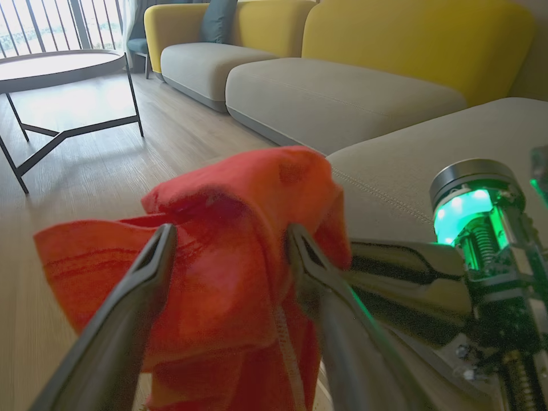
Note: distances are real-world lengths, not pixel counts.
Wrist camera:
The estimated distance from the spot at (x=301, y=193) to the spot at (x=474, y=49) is 142.1 centimeters.
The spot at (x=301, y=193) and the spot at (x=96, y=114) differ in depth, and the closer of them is the spot at (x=301, y=193).
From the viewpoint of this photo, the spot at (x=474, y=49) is 114.8 centimeters away.
